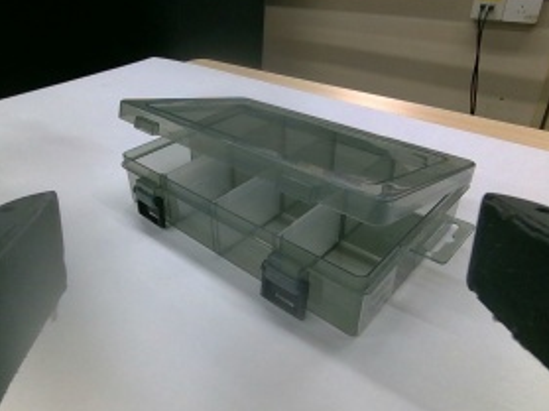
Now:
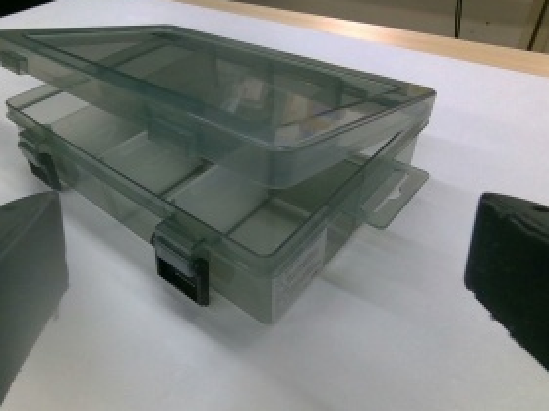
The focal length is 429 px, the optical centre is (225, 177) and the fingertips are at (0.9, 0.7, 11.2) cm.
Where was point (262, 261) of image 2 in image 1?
[358, 280]
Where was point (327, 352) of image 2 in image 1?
[402, 359]
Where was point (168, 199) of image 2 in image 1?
[278, 234]
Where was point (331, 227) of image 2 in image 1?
[400, 263]
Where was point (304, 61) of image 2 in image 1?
[363, 134]
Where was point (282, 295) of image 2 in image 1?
[366, 312]
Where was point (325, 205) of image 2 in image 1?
[398, 245]
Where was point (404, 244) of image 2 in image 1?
[454, 283]
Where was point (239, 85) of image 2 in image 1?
[311, 150]
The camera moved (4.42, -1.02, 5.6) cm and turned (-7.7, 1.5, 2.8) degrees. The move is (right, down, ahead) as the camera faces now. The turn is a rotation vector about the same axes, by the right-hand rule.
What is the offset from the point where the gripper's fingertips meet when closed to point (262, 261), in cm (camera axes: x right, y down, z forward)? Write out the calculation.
Same point in image 1: (358, 280)
Lens distortion: small
Corrected for the turn = (358, 280) rotated by (7.7, -1.5, -2.8) degrees = (346, 214)
Shift in x = 346 - 262 = 84 px
Pixels from centre = 346 - 225 = 121 px
Depth = (focal length · move right - pixels from centre · move ahead) / shift = (429 · 4.42 - 121 · 5.6) / 84 = (1896.18 - 677.6) / 84 = 1218.58 / 84 = 14.5 cm
Right of the camera = (x - centre x) · depth / focal length = (262 - 225) · 14.5 / 429 = 1.3 cm
Down from the camera = (y - centre y) · depth / focal length = (261 - 177) · 14.5 / 429 = 2.8 cm
Offset = (right, down, depth) - fingertips = (1.3, 2.8, 14.5) - (0.9, 0.7, 11.2) = (0.4, 2.1, 3.3) cm
Between the fingers? no
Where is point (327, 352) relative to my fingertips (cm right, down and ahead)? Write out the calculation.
Same point in image 1: (402, 359)
Lens distortion: small
Corrected for the turn = (402, 359) rotated by (7.7, -1.5, -2.8) degrees = (388, 285)
Shift in y = 285 - 352 = -67 px
Pixels from centre = 285 - 177 = 108 px
Depth = (focal length · move down - pixels from centre · move ahead) / shift = (429 · (-1.02) - 108 · 5.6) / (-67) = (-437.58 - 604.8) / (-67) = -1042.38 / (-67) = 15.6 cm
Right of the camera = (x - centre x) · depth / focal length = (327 - 225) · 15.6 / 429 = 3.7 cm
Down from the camera = (y - centre y) · depth / focal length = (352 - 177) · 15.6 / 429 = 6.4 cm
Offset = (right, down, depth) - fingertips = (3.7, 6.4, 15.6) - (0.9, 0.7, 11.2) = (2.8, 5.7, 4.4) cm
Between the fingers? no
